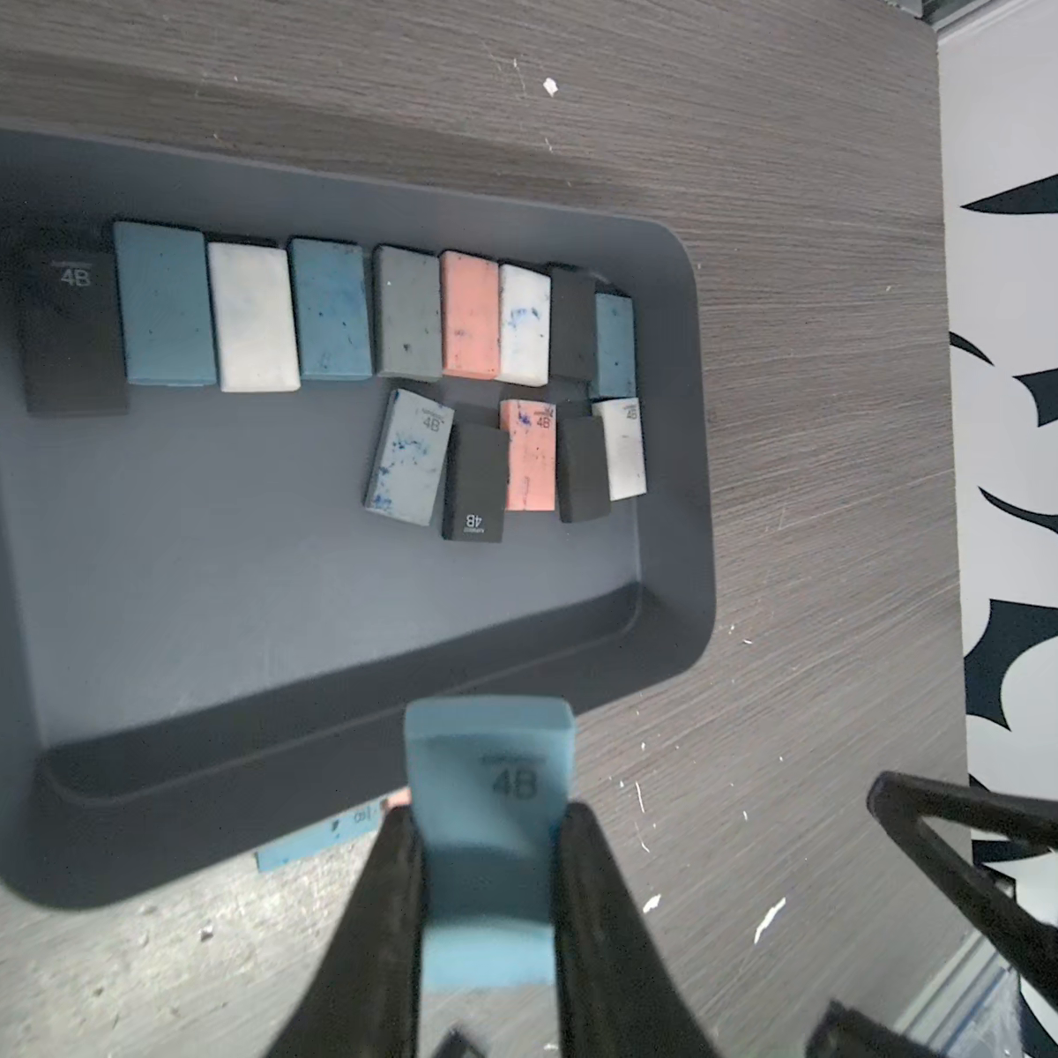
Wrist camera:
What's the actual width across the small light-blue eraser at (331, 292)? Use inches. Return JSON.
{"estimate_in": 1.0}
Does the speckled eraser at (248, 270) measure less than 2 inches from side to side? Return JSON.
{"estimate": true}
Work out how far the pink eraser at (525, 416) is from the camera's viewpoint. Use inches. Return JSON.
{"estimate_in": 10.0}
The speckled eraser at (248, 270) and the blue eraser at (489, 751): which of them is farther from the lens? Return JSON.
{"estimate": "speckled eraser"}
